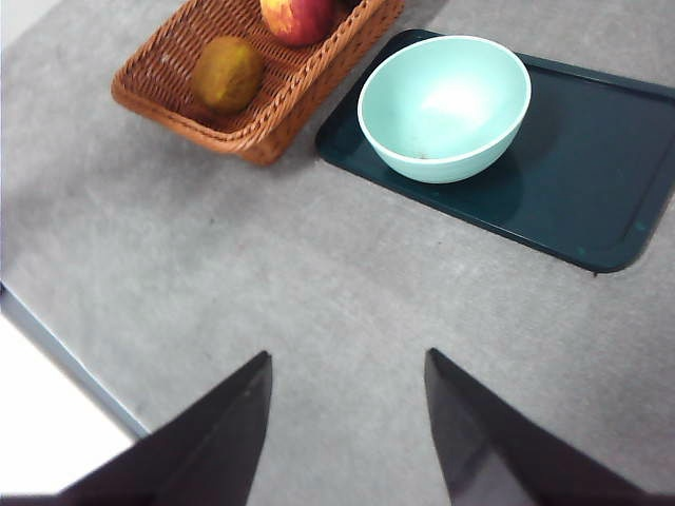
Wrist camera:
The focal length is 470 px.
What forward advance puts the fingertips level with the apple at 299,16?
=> 37.6 cm
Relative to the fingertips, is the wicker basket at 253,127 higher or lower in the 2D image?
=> higher
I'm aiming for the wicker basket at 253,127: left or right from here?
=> left
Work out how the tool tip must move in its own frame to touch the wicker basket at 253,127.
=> left 7.1 cm, then up 2.9 cm, then forward 27.2 cm
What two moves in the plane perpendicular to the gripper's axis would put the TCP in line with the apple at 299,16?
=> left 4.3 cm, then up 11.4 cm
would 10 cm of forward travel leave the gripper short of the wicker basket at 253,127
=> yes
